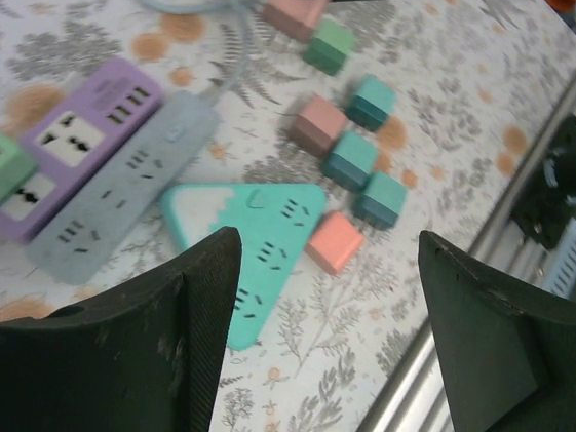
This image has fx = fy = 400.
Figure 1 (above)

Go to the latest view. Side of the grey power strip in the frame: left.
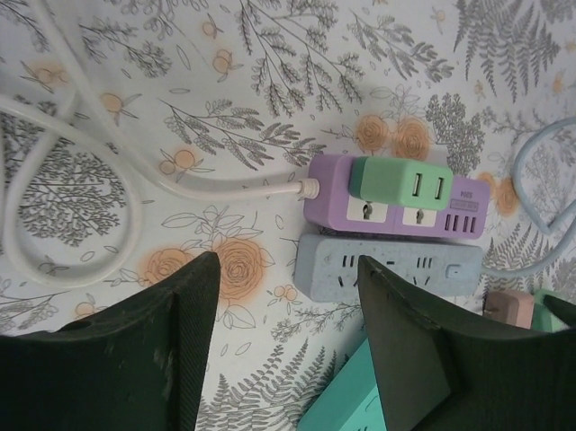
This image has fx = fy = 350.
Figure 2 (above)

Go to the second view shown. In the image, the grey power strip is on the right.
